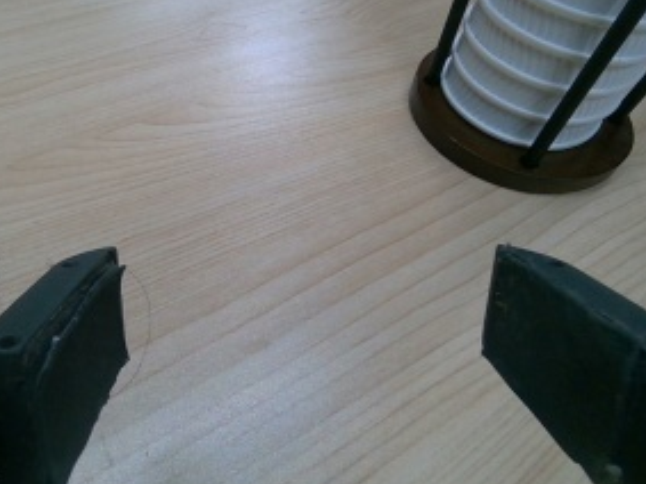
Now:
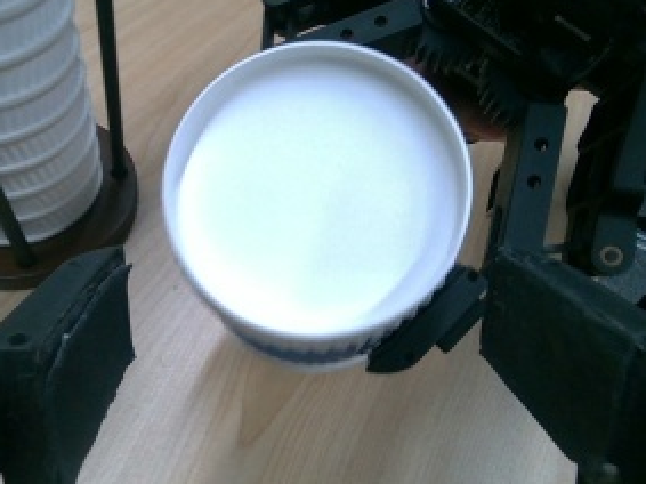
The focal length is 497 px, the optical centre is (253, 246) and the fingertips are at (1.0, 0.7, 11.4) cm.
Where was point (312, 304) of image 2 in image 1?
out of view
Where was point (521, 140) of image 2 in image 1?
out of view
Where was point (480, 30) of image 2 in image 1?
out of view
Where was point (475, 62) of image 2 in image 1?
out of view
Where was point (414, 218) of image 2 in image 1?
out of view
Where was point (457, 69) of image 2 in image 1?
out of view
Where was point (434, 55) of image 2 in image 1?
out of view
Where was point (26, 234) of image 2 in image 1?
[554, 139]
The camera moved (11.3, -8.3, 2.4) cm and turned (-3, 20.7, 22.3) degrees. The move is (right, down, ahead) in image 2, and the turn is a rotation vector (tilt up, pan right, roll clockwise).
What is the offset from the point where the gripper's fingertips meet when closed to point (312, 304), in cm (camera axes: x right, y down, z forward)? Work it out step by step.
In image 1: out of view, so can't triangulate
Depth by eye: about 11.9 cm
Right of the camera = (x - centre x) * depth / focal length = (312 - 253) * 11.9 / 497 = 1.4 cm
Down from the camera = (y - centre y) * depth / focal length = (304 - 246) * 11.9 / 497 = 1.4 cm
Offset = (right, down, depth) - fingertips = (1.4, 1.4, 11.9) - (1.0, 0.7, 11.4) = (0.4, 0.7, 0.5) cm
Between the fingers? yes
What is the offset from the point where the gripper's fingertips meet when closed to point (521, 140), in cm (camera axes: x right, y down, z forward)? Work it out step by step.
In image 1: out of view, so can't triangulate
Depth by eye: about 12.9 cm
Right of the camera = (x - centre x) * depth / focal length = (521 - 253) * 12.9 / 497 = 7.0 cm
Down from the camera = (y - centre y) * depth / focal length = (140 - 246) * 12.9 / 497 = -2.8 cm
Offset = (right, down, depth) - fingertips = (7.0, -2.8, 12.9) - (1.0, 0.7, 11.4) = (6.0, -3.5, 1.5) cm
Between the fingers? no
